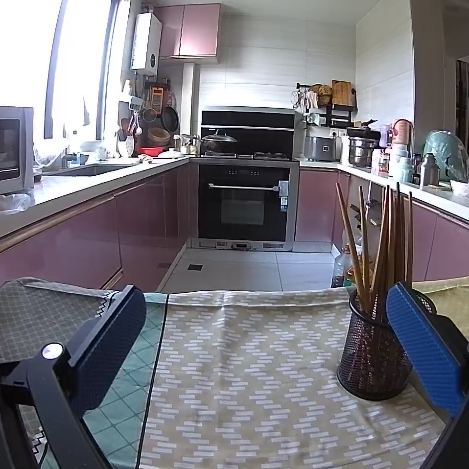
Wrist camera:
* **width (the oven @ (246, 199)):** 82.4 centimeters.
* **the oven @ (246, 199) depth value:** 253.4 centimeters.
